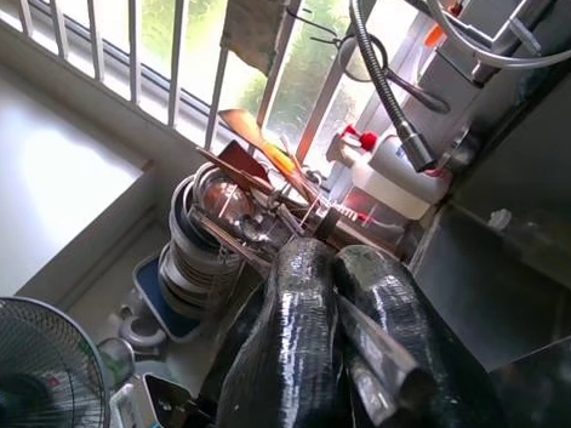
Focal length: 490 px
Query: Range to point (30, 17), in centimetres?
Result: 114.2 centimetres
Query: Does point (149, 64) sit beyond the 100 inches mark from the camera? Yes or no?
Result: no
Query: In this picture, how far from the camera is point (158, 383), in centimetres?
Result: 26.6 centimetres
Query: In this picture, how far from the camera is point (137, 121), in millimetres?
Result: 1141 millimetres
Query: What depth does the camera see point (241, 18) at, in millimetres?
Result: 802 millimetres
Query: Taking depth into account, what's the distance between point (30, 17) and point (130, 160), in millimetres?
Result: 393 millimetres
